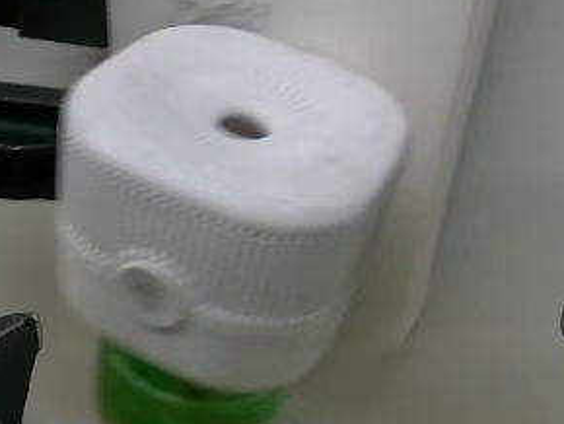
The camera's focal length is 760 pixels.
[request] Let me know how far beyond the point at (347,96) the point at (493,234) sits along the viewing direction. [millimetres]
[reply] 46 millimeters, approximately.
[request] In three-dimensional space, how far apart are the point at (135,401) and the point at (308,207) in millimetres?
[reply] 64 millimeters
[request] Can you tell me which is farther away, the point at (189,306) or the point at (282,80)?
[reply] The point at (282,80) is farther.
[request] How far away from the viewer does the point at (135,401) sit in millimetres?
[reply] It's about 156 millimeters away.
[request] In this picture, how far from the camera is the point at (308,207) in millimetres?
[reply] 121 millimeters or so.
[request] What's the distance from my viewpoint to the point at (380,150) in millimetres?
[reply] That's 142 millimeters.
[request] need distance the point at (189,306) to the point at (380,150)
[millimetres]
[reply] Around 46 millimeters, point to point.
[request] Between the point at (282,80) and the point at (493,234), what's the distance in millimetres?
[reply] roughly 79 millimeters
